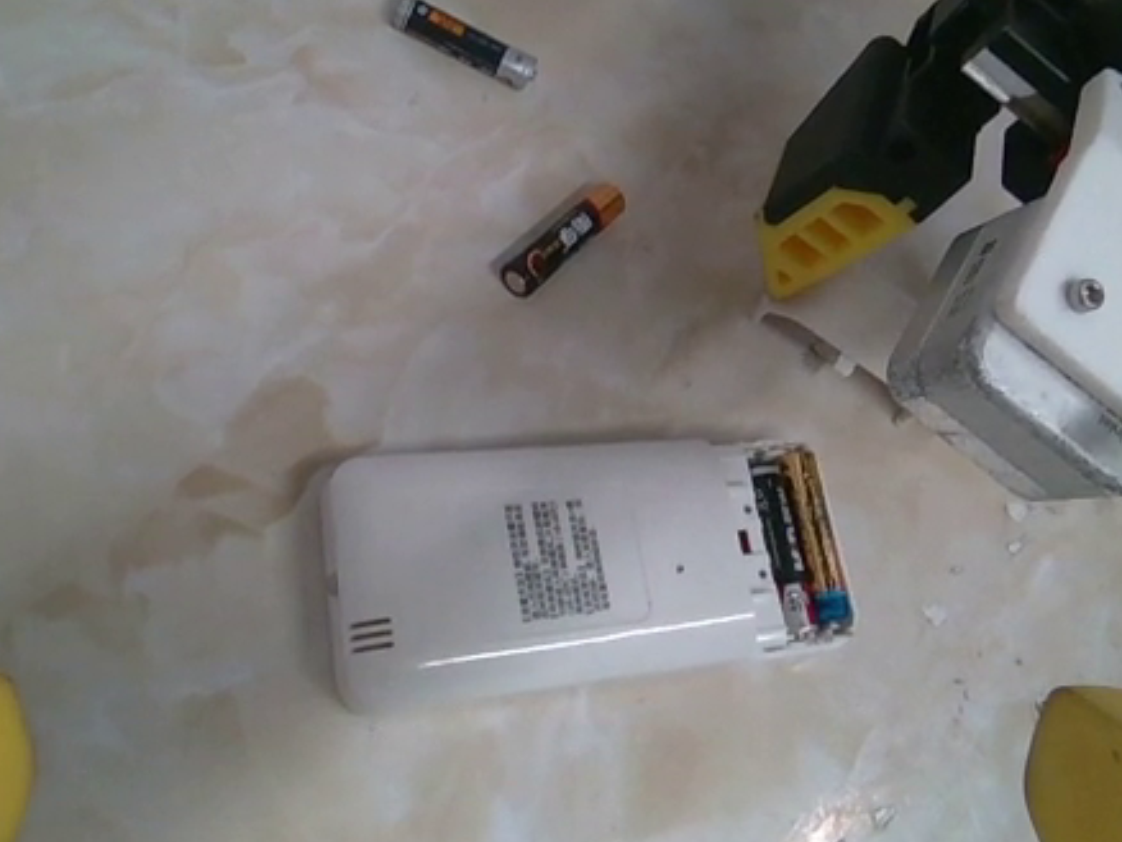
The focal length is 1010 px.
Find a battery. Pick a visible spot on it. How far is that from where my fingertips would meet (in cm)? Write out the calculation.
Where the fingertips would meet: pixel (529, 731), depth: about 9.4 cm
Battery: pixel (416, 16), depth: about 28.1 cm
Ahead = object depth - fingertip depth = 28.1 - 9.4 = 18.7 cm
Right of the fingertips: about -3.0 cm
Down from the fingertips: about -13.2 cm
Total distance = sqrt(ahead^2 + right^2 + down^2) = sqrt(18.7^2 + (-3.0)^2 + (-13.2)^2) = 23.1 cm
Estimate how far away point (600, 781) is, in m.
0.221
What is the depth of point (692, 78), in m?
0.319
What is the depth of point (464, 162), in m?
0.276
